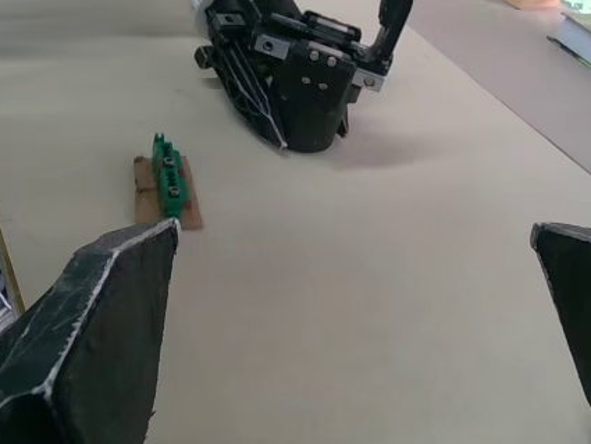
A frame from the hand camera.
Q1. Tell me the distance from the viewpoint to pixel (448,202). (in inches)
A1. about 12.9 in

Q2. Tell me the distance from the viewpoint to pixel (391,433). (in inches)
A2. about 8.3 in

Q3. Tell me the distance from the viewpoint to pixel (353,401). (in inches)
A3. about 8.5 in

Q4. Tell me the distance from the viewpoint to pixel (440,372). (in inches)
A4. about 9.3 in

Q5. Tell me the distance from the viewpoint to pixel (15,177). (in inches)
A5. about 9.8 in

